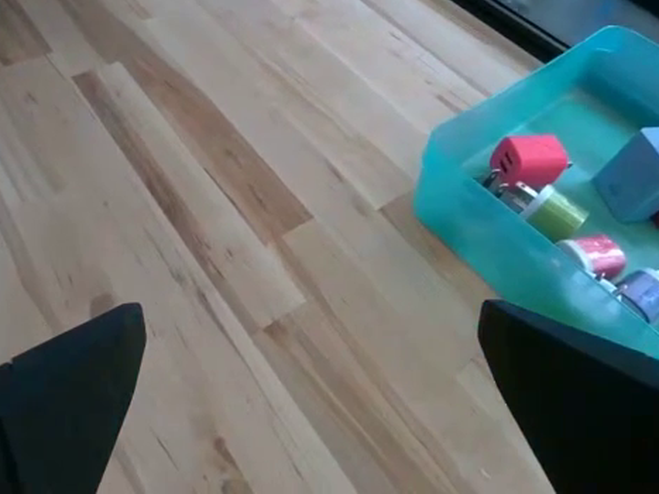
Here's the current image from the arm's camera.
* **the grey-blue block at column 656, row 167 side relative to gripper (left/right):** Right
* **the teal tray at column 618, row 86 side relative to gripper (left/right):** Right
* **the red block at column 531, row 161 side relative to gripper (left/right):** Right
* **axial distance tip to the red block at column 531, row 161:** 23.5 cm
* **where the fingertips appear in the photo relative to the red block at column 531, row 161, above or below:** Below
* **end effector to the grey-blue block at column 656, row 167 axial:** 21.9 cm
